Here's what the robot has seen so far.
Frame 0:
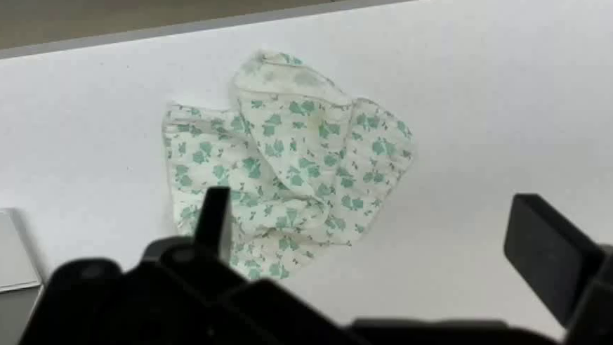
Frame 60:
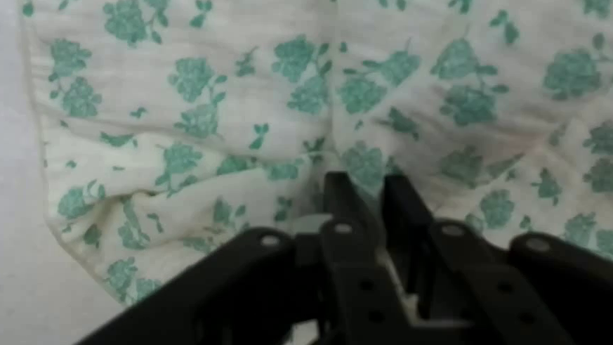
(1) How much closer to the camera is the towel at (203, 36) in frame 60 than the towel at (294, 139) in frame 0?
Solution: 37.8 cm
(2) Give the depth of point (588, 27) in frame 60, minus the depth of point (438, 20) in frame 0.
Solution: -35.2 cm
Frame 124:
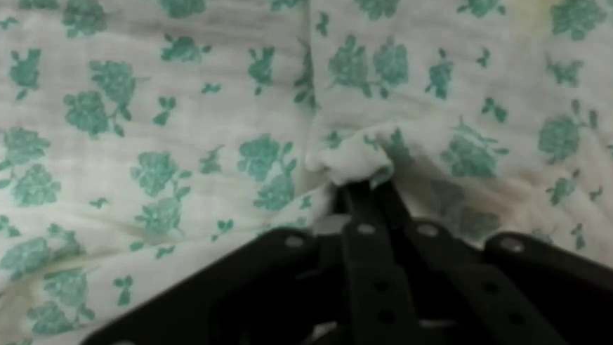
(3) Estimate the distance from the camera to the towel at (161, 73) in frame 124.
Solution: 15.6 cm
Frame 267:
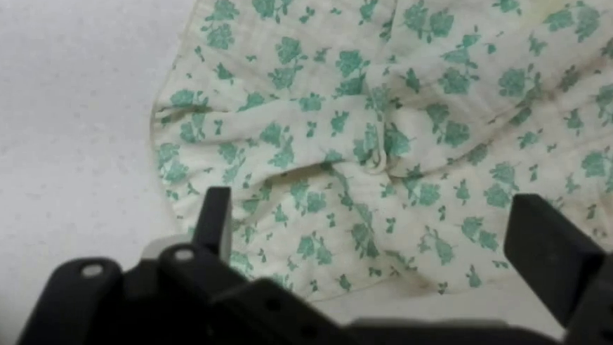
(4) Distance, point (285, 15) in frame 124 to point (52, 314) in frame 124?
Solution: 12.2 cm
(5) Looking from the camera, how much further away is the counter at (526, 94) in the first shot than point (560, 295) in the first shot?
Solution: 43.6 cm
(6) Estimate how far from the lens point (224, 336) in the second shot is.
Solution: 10.8 cm
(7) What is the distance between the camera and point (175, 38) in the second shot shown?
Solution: 16.3 cm
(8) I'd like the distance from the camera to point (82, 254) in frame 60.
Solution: 19.0 cm
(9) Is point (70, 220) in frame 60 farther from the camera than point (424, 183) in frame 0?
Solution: no
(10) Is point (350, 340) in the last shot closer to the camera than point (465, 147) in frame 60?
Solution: yes
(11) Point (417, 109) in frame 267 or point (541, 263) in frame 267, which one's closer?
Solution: point (541, 263) in frame 267
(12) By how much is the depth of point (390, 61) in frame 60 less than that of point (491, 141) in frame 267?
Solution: 13.4 cm
